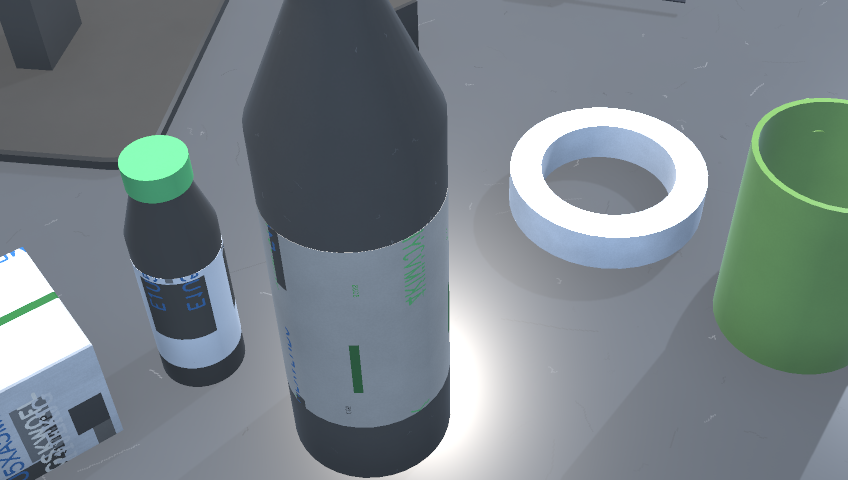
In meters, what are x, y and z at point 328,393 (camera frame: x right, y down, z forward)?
(-0.041, 0.066, 0.474)

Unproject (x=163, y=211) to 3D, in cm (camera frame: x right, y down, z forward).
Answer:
(-11.3, -1.2, 47.8)

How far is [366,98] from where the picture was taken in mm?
374

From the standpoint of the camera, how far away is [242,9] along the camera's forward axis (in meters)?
0.793

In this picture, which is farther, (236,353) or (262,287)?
(262,287)

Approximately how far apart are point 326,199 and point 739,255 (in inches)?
9.31

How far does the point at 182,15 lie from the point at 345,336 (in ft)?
1.333

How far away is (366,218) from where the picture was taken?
0.397 meters

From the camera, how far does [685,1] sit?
77.3 cm

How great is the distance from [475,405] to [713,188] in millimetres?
211

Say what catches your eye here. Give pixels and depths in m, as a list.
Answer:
- mug (790,242): 0.498 m

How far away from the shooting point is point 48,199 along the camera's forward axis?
0.655m

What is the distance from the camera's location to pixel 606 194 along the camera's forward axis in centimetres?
64.8

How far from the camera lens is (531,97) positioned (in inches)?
28.10

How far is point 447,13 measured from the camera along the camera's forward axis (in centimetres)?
78.4

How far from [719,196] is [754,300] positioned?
4.82 inches

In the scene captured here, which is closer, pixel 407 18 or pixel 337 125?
pixel 337 125

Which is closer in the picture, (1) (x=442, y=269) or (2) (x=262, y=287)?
(1) (x=442, y=269)
